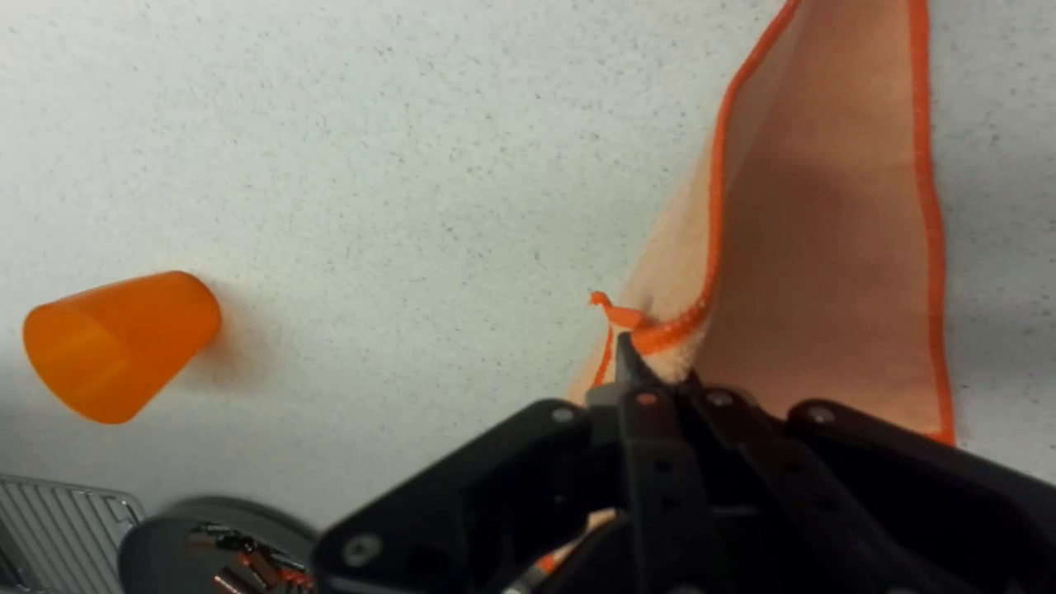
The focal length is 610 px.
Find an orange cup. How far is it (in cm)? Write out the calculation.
Pixel: (123, 343)
Endpoints: (109, 284), (145, 405)
Size in pixels = √((145 − 109)² + (405 − 284)²) = 126 px
Actual size ≈ 7.2 cm
Distance from the camera = focal length × actual size ÷ size in pixels = 610 × 7.2 ÷ 126 = 34.9 cm
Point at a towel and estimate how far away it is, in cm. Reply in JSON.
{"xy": [833, 231], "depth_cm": 27.1}
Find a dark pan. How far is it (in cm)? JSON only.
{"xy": [206, 544], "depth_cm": 50.4}
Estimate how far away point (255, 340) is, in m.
0.405
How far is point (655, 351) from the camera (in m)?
0.152
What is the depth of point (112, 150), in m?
0.368
